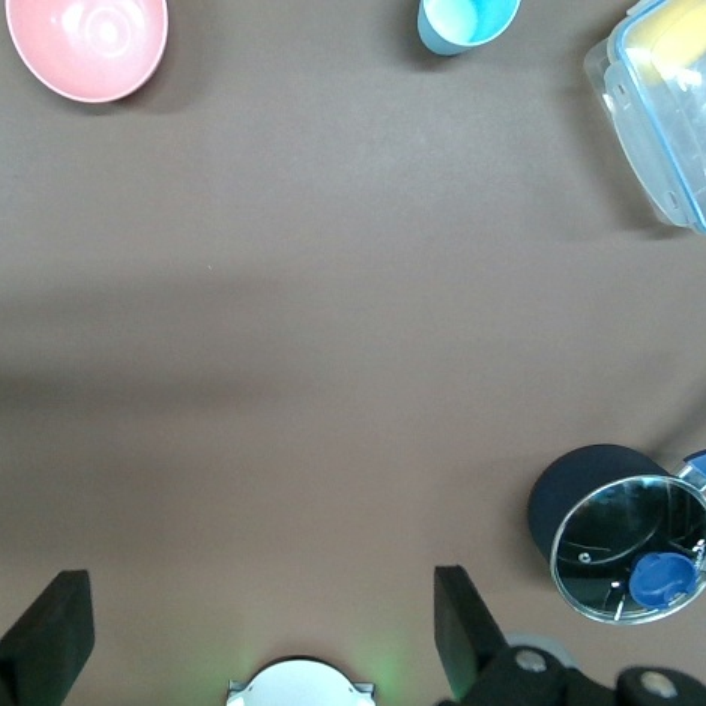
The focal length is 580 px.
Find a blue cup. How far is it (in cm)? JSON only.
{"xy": [452, 26], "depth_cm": 51.8}
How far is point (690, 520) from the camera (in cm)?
58.9
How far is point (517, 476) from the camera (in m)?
0.646
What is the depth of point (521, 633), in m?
0.703
